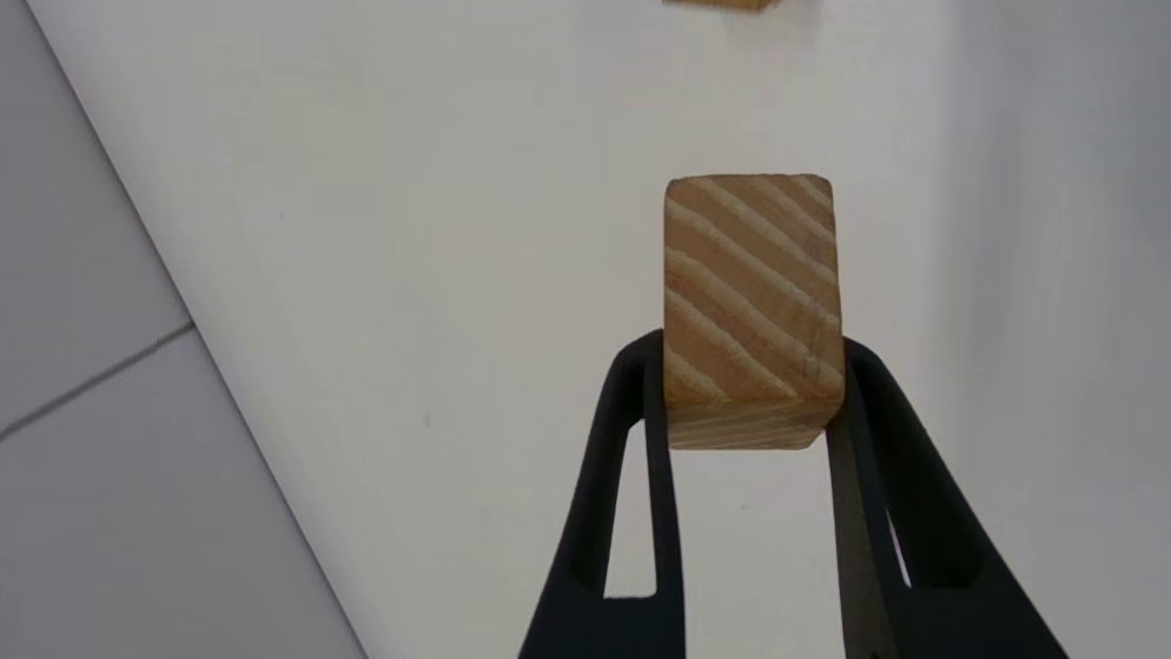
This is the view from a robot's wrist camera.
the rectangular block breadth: 25 millimeters.
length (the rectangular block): 43 millimeters.
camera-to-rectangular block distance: 109 millimeters.
